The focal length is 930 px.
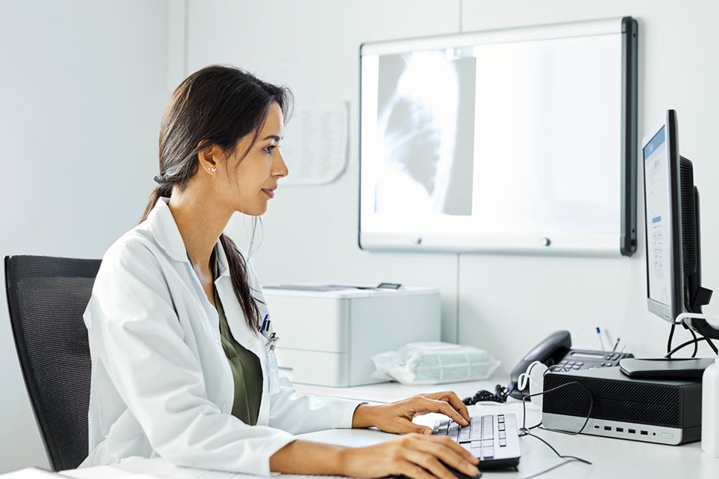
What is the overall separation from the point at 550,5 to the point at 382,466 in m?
1.58

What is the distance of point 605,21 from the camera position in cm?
231

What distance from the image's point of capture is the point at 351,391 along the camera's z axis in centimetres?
225

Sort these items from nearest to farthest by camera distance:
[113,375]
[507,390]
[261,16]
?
[113,375] < [507,390] < [261,16]

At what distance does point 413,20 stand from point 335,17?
0.28 m

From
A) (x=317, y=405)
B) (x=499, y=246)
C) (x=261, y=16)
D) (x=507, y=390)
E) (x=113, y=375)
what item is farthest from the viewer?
(x=261, y=16)

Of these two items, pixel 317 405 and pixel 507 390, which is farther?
pixel 507 390

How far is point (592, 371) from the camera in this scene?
5.50ft

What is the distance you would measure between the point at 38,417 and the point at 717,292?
4.95ft

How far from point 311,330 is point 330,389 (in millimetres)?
158

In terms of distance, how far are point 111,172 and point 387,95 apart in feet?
3.36

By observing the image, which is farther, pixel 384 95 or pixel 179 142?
pixel 384 95

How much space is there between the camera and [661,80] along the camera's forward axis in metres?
2.25

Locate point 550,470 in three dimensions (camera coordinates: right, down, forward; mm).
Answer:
(267, 323, 1299)

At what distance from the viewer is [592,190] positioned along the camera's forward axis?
92.1 inches

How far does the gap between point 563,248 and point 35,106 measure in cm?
166

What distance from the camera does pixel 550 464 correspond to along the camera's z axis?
4.38 feet

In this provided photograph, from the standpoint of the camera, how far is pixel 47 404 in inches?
66.7

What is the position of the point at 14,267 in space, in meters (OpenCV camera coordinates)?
(-0.64, 0.05, 1.75)

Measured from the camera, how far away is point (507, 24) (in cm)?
249

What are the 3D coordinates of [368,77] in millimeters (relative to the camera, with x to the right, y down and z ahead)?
(26, -477, 2734)

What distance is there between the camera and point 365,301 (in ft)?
7.68

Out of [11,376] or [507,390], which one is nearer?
[507,390]
